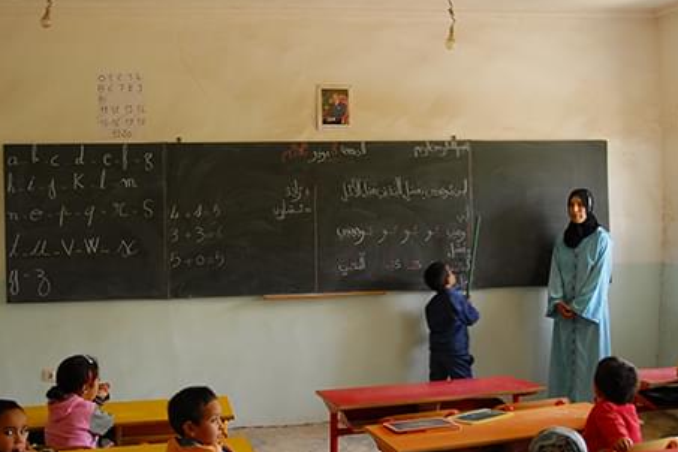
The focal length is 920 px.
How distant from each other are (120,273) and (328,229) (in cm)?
133

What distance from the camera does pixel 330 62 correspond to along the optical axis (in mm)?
5976

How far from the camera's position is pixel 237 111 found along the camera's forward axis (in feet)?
19.3

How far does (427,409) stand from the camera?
4158 mm

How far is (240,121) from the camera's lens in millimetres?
5883

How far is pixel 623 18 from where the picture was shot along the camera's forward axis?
20.6 feet

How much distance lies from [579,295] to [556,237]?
60cm

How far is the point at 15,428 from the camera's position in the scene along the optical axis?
2944 mm

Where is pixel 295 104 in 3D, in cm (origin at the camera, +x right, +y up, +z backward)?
(-28, 79, -594)

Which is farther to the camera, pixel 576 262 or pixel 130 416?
pixel 576 262

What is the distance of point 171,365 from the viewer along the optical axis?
19.1ft

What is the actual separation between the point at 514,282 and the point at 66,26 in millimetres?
3307

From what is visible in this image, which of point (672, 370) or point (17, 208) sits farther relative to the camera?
point (17, 208)

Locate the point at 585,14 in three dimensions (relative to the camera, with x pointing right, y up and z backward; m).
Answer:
(1.68, 1.44, -6.22)

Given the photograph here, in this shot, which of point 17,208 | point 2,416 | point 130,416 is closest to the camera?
point 2,416

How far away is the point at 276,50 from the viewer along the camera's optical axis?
5920 millimetres

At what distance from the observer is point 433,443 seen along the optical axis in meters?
3.11

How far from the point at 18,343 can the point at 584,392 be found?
353cm

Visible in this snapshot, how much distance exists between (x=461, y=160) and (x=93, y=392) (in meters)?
3.19

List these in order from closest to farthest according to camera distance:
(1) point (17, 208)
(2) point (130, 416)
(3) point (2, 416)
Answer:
(3) point (2, 416)
(2) point (130, 416)
(1) point (17, 208)

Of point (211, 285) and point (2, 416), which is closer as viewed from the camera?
point (2, 416)

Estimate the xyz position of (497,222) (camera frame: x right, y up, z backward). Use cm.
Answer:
(106, 3, -612)

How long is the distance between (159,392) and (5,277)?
46.4 inches
